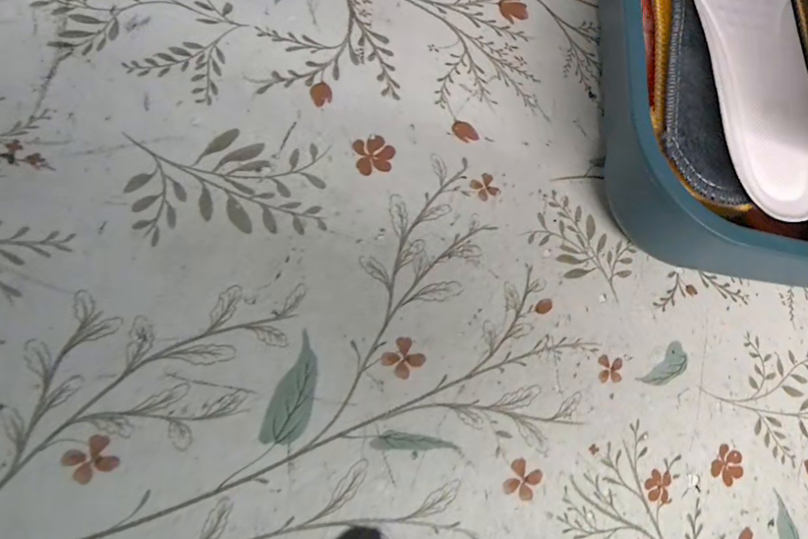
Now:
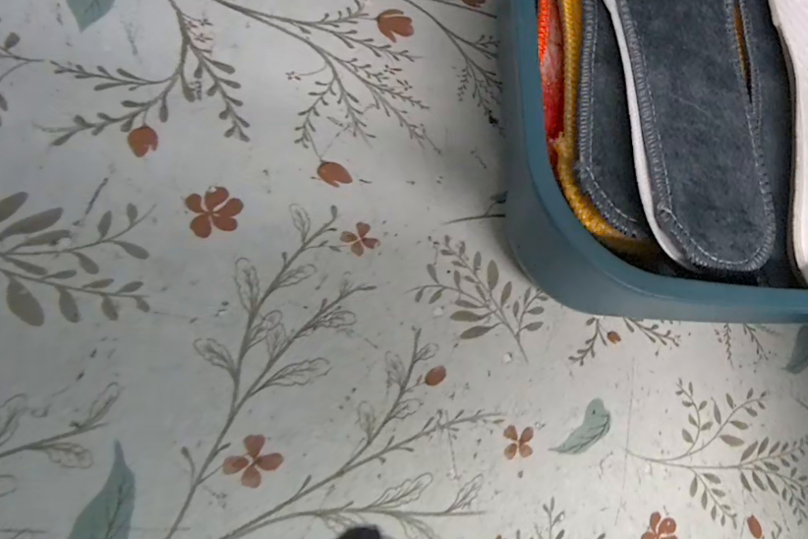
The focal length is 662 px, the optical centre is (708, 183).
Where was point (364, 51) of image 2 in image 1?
[488, 30]
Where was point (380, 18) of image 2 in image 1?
[501, 3]
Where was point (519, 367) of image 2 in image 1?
[611, 306]
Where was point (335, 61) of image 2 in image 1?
[466, 38]
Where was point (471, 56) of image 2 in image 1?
[574, 39]
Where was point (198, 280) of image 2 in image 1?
[362, 209]
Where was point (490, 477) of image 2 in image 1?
[587, 395]
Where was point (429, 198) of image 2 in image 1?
[539, 157]
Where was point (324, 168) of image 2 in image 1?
[457, 126]
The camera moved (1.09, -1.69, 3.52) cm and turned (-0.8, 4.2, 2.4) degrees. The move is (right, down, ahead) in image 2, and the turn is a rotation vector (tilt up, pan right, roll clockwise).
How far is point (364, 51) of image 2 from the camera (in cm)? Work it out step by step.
Same point in image 1: (488, 30)
Lens distortion: small, but non-square pixels can throw off triangulation
Estimated depth ≈ 27.6 cm
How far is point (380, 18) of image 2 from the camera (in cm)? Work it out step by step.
Same point in image 1: (501, 3)
Lens distortion: small, but non-square pixels can throw off triangulation
Estimated depth ≈ 28.7 cm
